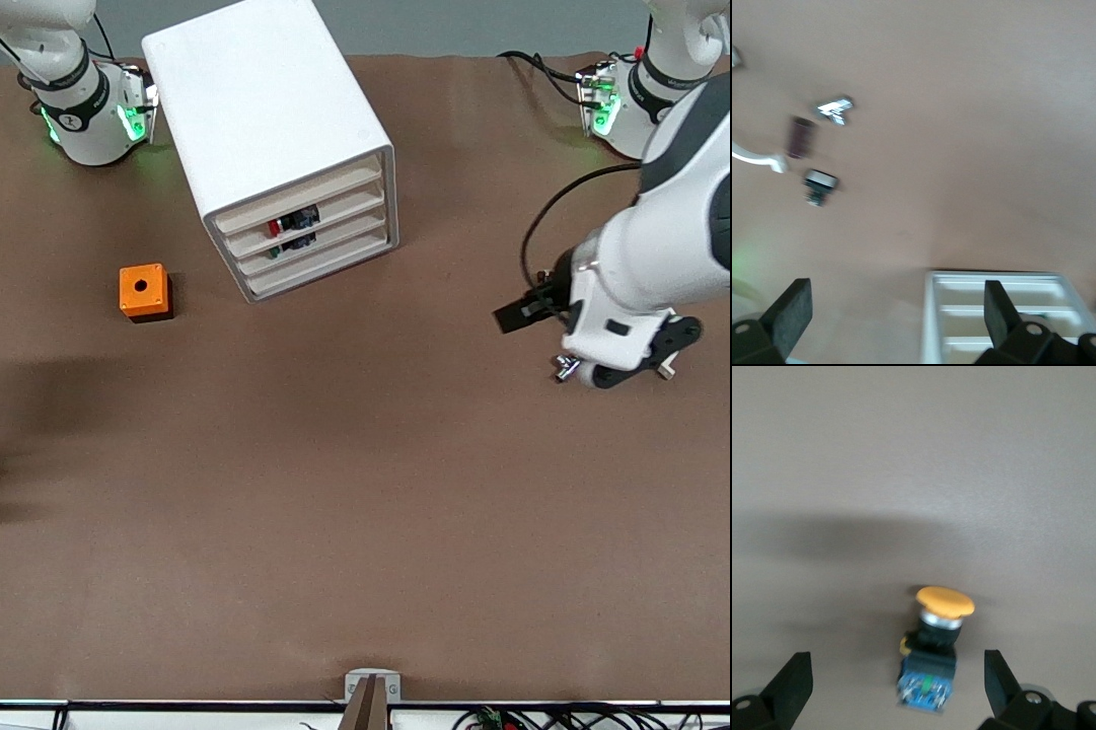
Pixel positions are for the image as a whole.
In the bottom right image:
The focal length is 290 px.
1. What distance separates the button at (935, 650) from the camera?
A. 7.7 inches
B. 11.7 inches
A
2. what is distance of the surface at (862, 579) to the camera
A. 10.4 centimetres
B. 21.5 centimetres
B
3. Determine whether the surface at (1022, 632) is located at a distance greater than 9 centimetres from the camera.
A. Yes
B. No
A
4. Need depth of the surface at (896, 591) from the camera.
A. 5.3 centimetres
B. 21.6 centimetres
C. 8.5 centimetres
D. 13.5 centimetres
B
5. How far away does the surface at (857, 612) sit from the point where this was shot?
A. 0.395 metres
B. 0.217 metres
B
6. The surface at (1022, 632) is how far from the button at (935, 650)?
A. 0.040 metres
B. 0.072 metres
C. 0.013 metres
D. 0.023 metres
B
